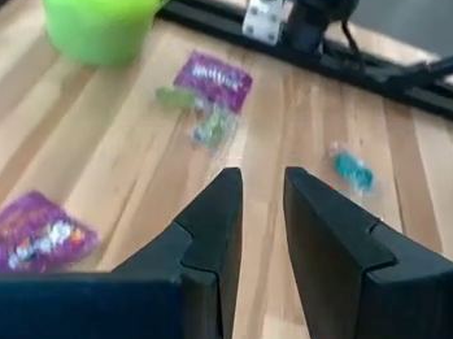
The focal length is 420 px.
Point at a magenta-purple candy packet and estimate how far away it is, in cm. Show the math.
Position in the image: (213, 78)
Endpoints: (184, 66), (245, 94)
Span in pixels = sqrt((245 - 184)^2 + (94 - 66)^2) = 67 px
Real span: about 8.1 cm
Depth = focal length * real span / span in pixels = 420 * 8.1 / 67 = 50.8 cm
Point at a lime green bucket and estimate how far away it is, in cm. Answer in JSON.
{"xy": [100, 8], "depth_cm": 40.3}
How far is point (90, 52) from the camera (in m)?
0.45
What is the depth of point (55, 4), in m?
0.41
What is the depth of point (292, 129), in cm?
48.7
